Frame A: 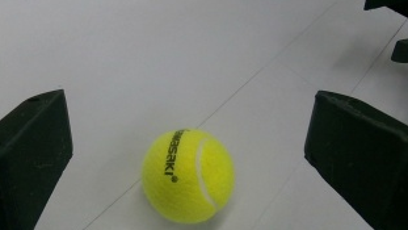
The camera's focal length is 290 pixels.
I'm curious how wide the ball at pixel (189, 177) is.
About 0.062 metres.
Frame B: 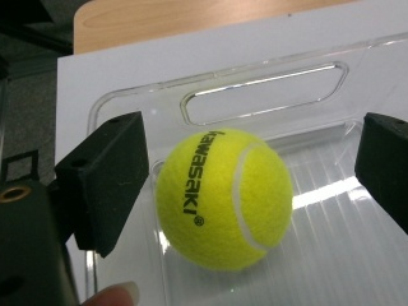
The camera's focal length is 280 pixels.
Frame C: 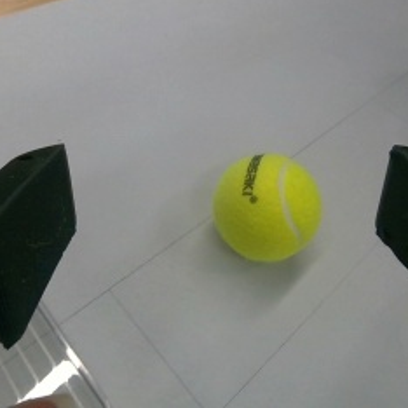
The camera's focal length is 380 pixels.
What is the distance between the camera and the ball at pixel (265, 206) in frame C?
About 0.208 metres.
